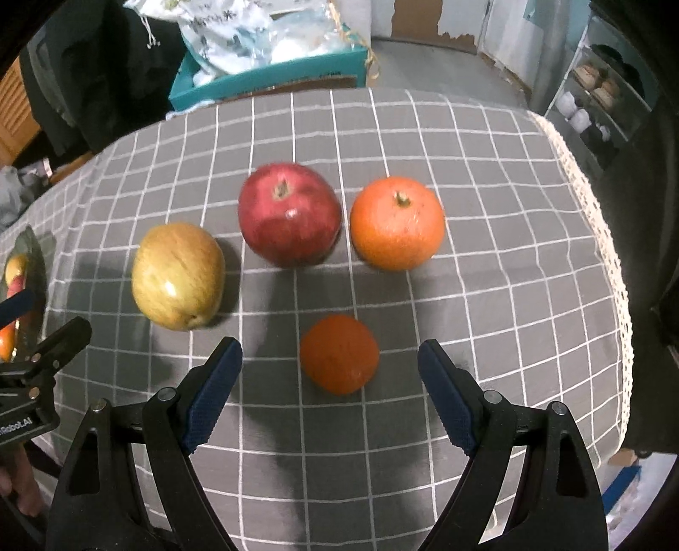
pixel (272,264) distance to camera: 19.3 centimetres
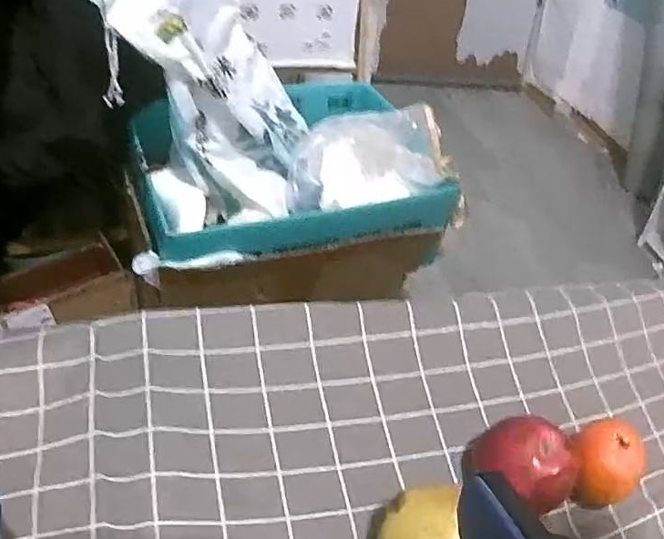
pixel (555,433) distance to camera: 34.1 centimetres
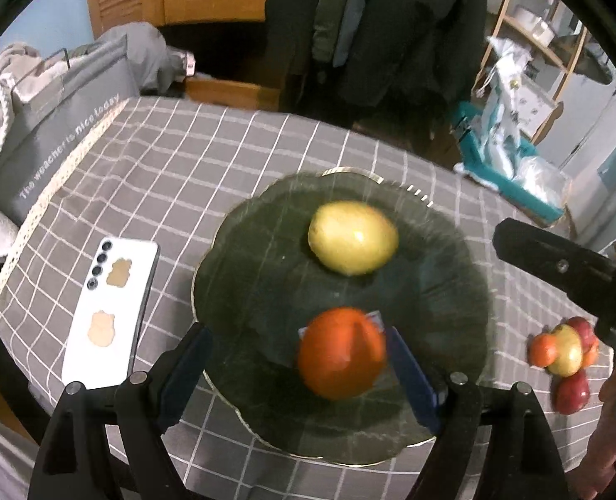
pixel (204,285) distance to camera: 18.0 centimetres
